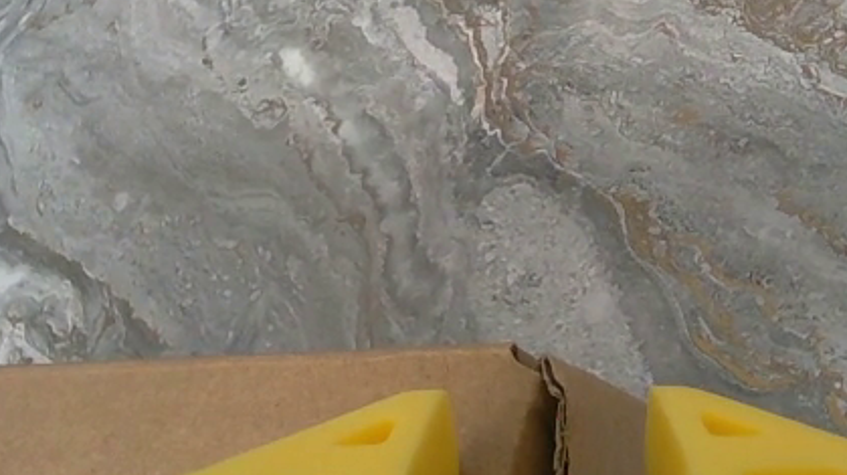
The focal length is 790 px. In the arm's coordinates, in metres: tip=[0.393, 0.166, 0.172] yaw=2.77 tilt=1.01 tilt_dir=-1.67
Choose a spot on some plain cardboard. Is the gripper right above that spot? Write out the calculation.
Plain cardboard: at (7, 453)
Going straight down, the gripper lands at: (598, 445)
Gap right in the image ≈ -0.101 m
Gap up in the image ≈ 0.004 m
Image right, in the arm's axes = (cos(yaw), sin(yaw)) = (cos(2.77), sin(2.77)) = (-0.932, 0.363)
Image up, in the arm's axes = (-sin(yaw), cos(yaw)) = (-0.363, -0.932)
Move = gap right · image right + gap up · image up = -0.101 · (-0.932, 0.363) + 0.004 · (-0.363, -0.932) = (0.093, -0.040) m
Goal = tip + move = (0.393, 0.166) + (0.093, -0.040) = (0.486, 0.126) m
Length of the move = √(0.093² + (-0.040)²) = 0.101 m
Lined up (within 0.02 m)? 0.101 ≥ 0.02, so no
